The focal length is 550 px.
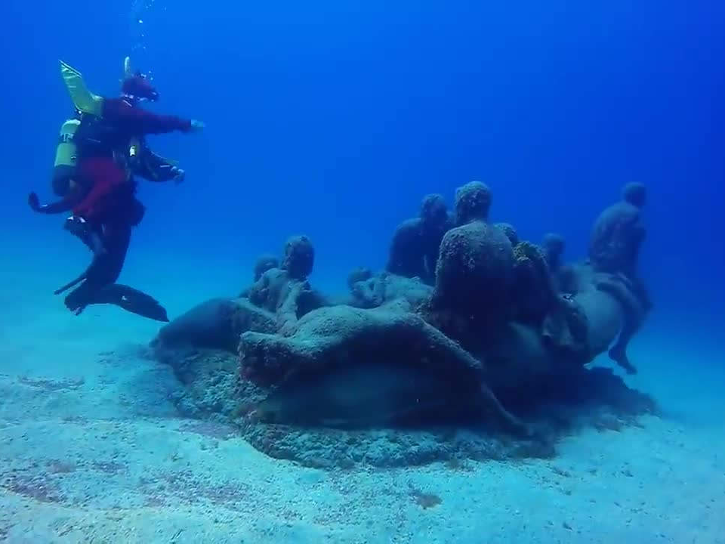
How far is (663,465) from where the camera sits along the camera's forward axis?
658cm

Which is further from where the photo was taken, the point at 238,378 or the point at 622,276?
the point at 622,276

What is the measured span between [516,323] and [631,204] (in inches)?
229

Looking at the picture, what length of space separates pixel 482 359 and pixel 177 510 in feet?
12.9

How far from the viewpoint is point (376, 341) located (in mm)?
5735

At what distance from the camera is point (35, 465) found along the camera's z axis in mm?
4302

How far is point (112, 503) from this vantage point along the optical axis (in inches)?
153

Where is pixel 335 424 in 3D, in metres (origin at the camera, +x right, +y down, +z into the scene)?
(-0.26, 1.51, 5.48)

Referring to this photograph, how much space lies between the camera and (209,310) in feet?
25.2

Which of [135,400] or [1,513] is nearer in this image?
[1,513]

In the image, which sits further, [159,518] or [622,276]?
[622,276]

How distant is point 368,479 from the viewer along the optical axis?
16.1 feet

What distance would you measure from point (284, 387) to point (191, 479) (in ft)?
4.13

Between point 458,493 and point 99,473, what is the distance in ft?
9.80

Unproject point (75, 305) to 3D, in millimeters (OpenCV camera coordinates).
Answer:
(-4091, 484, 7894)

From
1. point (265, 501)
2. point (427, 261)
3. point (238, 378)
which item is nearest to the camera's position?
point (265, 501)

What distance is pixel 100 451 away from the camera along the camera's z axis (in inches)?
185

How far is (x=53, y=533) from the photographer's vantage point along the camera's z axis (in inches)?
131

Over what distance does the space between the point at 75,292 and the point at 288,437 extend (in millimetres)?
4364

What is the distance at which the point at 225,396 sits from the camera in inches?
251

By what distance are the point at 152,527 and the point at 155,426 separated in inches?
87.8

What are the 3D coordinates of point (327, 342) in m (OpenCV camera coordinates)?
(-0.35, 0.70, 5.47)

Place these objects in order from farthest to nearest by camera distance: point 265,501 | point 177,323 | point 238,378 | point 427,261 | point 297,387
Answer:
point 427,261 > point 177,323 > point 238,378 > point 297,387 > point 265,501
